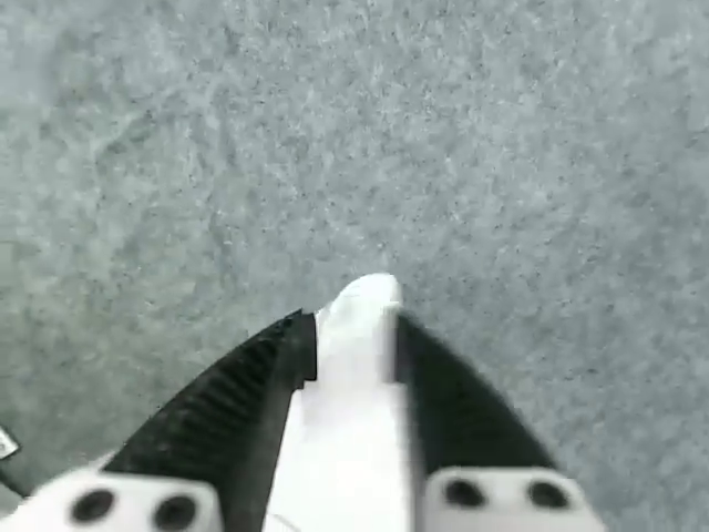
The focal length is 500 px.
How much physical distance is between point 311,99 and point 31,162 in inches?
3.68

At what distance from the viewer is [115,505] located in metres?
0.07

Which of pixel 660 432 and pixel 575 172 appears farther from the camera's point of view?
pixel 660 432

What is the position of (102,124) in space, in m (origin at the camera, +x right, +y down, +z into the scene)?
(-0.079, -0.043, 0.162)

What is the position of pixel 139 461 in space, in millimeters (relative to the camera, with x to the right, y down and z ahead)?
(-34, 33, 82)

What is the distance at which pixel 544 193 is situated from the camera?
0.18 meters

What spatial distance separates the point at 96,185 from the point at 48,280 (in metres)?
0.04

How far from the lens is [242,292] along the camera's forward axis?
0.18 metres

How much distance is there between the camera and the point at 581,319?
189 millimetres

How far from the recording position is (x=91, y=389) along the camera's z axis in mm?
184

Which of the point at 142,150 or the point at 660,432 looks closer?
the point at 142,150

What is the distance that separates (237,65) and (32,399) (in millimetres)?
140

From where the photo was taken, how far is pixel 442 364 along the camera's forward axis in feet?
0.38

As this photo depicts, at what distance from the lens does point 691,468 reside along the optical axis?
0.684 ft

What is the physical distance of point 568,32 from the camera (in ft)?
0.54

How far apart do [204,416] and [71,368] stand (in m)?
0.11

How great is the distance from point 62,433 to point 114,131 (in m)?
0.11

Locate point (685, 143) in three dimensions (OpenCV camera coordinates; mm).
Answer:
(117, -40, 175)

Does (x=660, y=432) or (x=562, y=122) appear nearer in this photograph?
(x=562, y=122)

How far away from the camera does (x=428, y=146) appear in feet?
0.56

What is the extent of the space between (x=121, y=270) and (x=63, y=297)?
0.073ft
